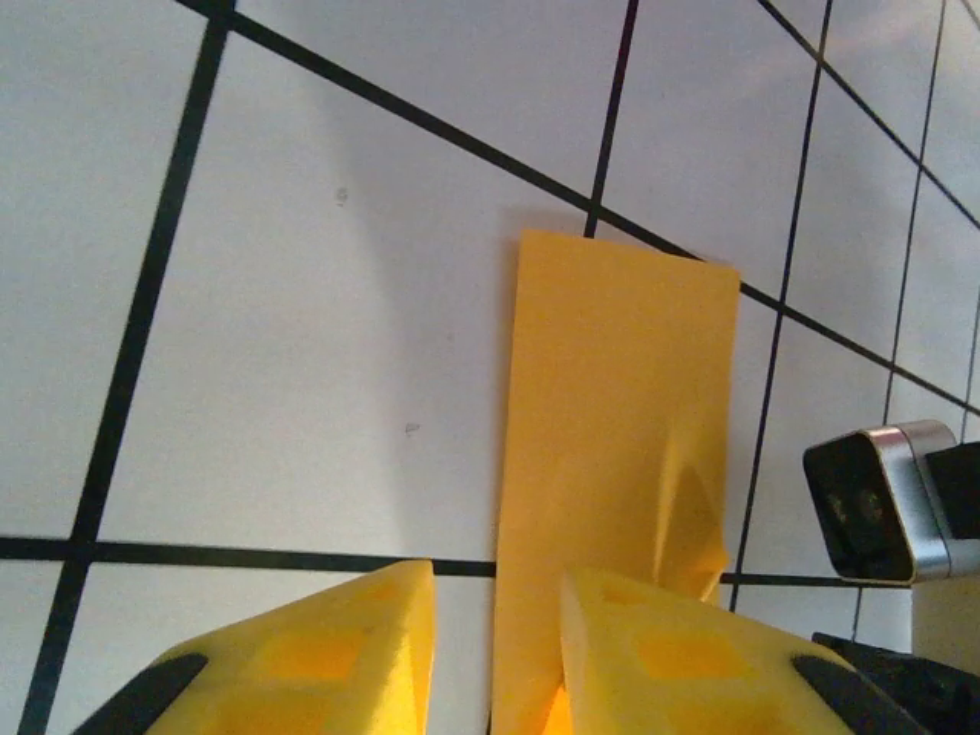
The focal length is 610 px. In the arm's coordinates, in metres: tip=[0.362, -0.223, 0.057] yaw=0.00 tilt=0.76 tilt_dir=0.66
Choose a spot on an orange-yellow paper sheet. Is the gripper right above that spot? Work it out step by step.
Orange-yellow paper sheet: pixel (623, 328)
Spot straight below the gripper: (362, 523)
Offset right in the image ≈ 0.080 m
Offset up in the image ≈ 0.045 m
Image right, in the arm's axes = (cos(yaw), sin(yaw)) = (cos(0.00), sin(0.00)) = (1.000, 0.000)
Image up, in the arm's axes = (-sin(yaw), cos(yaw)) = (0.000, 1.000)
Move = offset right · image right + offset up · image up = 0.080 · (1.000, 0.000) + 0.045 · (0.000, 1.000) = (0.080, 0.045) m
Goal = tip + move = (0.362, -0.223) + (0.080, 0.045) = (0.442, -0.178) m
Length of the move = √(0.080² + 0.045²) = 0.092 m
Lined up (within 0.02 m)? 0.092 ≥ 0.02, so no
